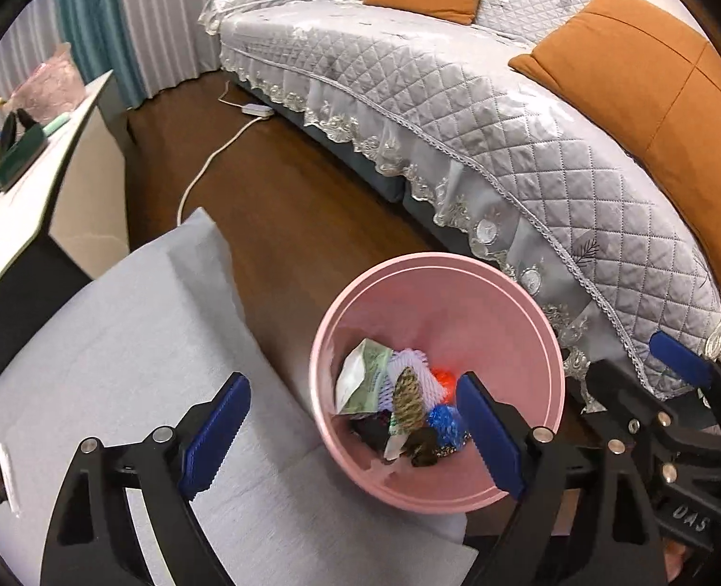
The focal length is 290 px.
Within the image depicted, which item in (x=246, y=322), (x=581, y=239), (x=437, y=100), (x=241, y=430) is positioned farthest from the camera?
(x=246, y=322)

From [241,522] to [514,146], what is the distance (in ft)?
1.52

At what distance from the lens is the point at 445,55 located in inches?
12.21

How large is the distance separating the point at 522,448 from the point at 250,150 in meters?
0.99

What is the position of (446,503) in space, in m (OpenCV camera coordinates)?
(0.070, 0.168, 0.183)

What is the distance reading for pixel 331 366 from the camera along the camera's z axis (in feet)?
0.85

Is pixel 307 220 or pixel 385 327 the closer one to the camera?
pixel 385 327

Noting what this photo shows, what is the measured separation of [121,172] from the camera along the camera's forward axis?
0.51 m

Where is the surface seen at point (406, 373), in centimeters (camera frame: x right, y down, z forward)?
(6.2, 10.9, 38.0)

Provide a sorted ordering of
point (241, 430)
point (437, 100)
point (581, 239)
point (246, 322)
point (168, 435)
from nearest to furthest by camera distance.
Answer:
point (168, 435)
point (241, 430)
point (581, 239)
point (437, 100)
point (246, 322)

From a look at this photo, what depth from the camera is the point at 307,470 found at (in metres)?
0.18

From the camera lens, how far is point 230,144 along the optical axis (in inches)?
33.11

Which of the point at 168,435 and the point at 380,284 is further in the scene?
the point at 380,284

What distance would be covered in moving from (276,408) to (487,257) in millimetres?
386

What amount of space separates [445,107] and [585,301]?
33.8 centimetres

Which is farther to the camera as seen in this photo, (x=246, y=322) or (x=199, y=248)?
(x=246, y=322)

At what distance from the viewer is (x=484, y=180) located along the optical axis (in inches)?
14.64

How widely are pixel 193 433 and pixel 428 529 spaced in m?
0.24

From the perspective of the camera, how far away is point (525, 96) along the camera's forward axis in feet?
0.84

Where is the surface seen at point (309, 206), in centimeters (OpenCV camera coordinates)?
(-12.7, -21.7, 69.8)

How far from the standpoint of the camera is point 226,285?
291 mm

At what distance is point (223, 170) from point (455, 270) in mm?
782

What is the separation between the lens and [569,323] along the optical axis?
36.3cm
